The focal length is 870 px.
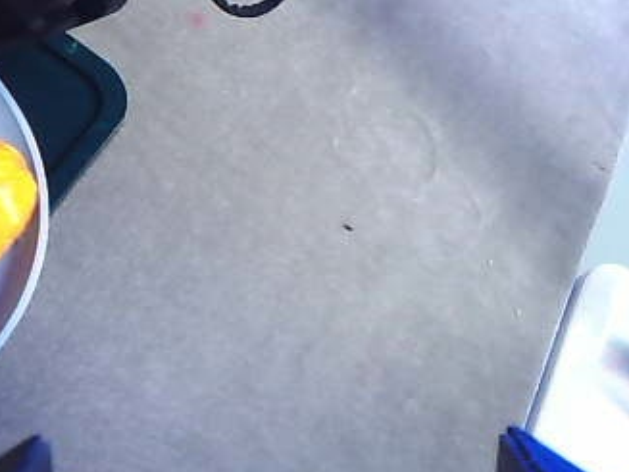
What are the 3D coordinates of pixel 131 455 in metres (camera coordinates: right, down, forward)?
(-0.076, 0.092, 0.361)

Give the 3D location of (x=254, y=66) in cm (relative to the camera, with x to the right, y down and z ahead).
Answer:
(-3.2, -9.1, 47.1)

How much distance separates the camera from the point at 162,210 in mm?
414

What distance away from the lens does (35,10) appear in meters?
0.335

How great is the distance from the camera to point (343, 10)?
1.681 feet

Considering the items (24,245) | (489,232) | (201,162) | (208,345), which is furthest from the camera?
(489,232)

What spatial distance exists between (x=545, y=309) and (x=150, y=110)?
23.7 cm

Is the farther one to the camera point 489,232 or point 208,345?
point 489,232

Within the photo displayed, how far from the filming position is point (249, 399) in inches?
15.49

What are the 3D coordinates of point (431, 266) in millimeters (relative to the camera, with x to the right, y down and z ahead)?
(62, 16, 465)

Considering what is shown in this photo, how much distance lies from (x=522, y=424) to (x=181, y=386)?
0.588 ft

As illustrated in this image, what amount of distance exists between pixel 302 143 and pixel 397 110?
0.221 feet

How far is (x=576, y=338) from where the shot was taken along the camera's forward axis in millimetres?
482

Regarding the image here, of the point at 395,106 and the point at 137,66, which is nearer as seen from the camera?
the point at 137,66

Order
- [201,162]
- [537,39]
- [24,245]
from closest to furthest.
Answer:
[24,245]
[201,162]
[537,39]

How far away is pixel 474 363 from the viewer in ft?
1.482

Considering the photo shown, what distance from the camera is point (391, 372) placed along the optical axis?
0.430 metres

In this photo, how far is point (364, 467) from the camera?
40.4 centimetres

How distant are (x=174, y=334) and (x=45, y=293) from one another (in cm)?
5.9

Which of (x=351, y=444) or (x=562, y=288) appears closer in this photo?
(x=351, y=444)

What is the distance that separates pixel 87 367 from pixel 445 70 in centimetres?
28.2

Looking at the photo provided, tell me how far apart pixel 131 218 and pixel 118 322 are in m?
0.052

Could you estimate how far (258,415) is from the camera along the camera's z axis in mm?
393
